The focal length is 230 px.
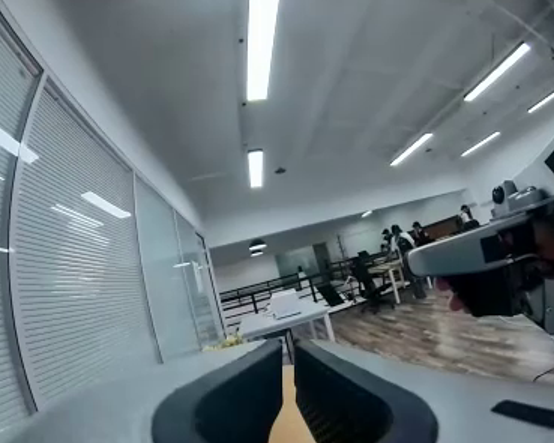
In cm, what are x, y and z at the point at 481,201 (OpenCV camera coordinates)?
(565.2, -60.6, 497.8)

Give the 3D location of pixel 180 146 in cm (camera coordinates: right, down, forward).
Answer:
(-157.4, -123.8, 350.1)

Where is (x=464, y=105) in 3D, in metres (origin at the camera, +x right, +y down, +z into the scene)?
(3.971, -2.534, 3.706)

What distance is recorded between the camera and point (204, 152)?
385.3 centimetres

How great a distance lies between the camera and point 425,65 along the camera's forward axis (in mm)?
2798

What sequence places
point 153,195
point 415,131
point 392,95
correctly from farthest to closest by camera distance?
point 415,131, point 392,95, point 153,195

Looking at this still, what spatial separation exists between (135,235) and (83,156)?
0.719 meters

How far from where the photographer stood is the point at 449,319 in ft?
7.863

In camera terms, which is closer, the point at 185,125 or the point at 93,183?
the point at 93,183

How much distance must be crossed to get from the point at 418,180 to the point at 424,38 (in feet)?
12.720

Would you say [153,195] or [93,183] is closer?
[93,183]

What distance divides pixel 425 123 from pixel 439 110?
49.1cm

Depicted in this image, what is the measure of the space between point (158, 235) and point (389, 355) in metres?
2.793

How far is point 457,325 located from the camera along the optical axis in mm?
2149

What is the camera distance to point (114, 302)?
3.608ft

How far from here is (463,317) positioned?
2276 mm

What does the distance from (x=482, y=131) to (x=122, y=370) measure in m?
7.797

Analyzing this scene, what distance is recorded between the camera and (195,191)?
469.9 cm

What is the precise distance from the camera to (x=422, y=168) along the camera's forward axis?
548.4cm

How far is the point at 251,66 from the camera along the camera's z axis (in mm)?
1670

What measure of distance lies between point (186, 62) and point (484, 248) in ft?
9.699

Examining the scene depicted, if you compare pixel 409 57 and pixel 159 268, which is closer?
pixel 159 268

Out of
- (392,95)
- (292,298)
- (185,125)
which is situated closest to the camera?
(292,298)
